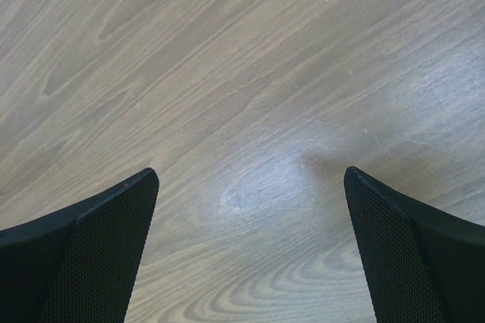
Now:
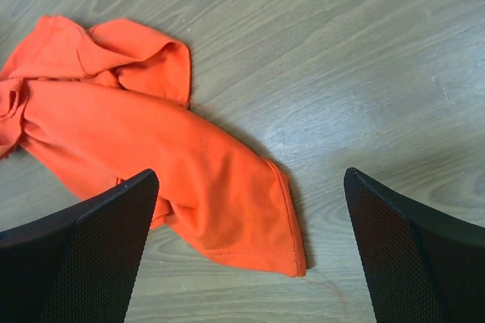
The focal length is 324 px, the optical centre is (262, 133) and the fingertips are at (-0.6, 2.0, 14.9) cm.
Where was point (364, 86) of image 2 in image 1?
[306, 144]
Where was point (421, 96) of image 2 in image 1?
[358, 148]
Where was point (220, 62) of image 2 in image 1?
[171, 132]
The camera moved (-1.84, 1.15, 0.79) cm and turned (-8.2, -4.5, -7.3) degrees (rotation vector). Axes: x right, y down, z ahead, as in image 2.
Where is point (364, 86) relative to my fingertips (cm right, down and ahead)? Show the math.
Match in image 1: (306, 144)
Lens distortion: small
Corrected for the turn = (306, 144) rotated by (8.2, 4.5, 7.3) degrees = (334, 105)
Disparity in x = 334 - 364 = -30 px
Pixels from centre = 334 - 262 = 72 px
Depth = (focal length * move right - pixels from centre * move ahead) / disparity = (324 * (-1.84) - 72 * 0.79) / (-30) = (-596.16 - 56.88) / (-30) = -653.04 / (-30) = 21.8 cm
Right of the camera = (x - centre x) * depth / focal length = (364 - 262) * 21.8 / 324 = 6.9 cm
Down from the camera = (y - centre y) * depth / focal length = (86 - 133) * 21.8 / 324 = -3.2 cm
From the fingertips = (right, down, depth) - fingertips = (6.9, -3.2, 21.8) - (-0.6, 2.0, 14.9) = (7.5, -5.2, 6.9) cm
Between the fingers? no
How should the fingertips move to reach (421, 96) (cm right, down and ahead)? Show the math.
Match in image 1: (358, 148)
Lens distortion: small
Corrected for the turn = (358, 148) rotated by (8.2, 4.5, 7.3) degrees = (387, 116)
Disparity in x = 387 - 421 = -34 px
Pixels from centre = 387 - 262 = 125 px
Depth = (focal length * move right - pixels from centre * move ahead) / disparity = (324 * (-1.84) - 125 * 0.79) / (-34) = (-596.16 - 98.75) / (-34) = -694.91 / (-34) = 20.4 cm
Right of the camera = (x - centre x) * depth / focal length = (421 - 262) * 20.4 / 324 = 10.0 cm
Down from the camera = (y - centre y) * depth / focal length = (96 - 133) * 20.4 / 324 = -2.3 cm
From the fingertips = (right, down, depth) - fingertips = (10.0, -2.3, 20.4) - (-0.6, 2.0, 14.9) = (10.6, -4.3, 5.5) cm
Between the fingers? no
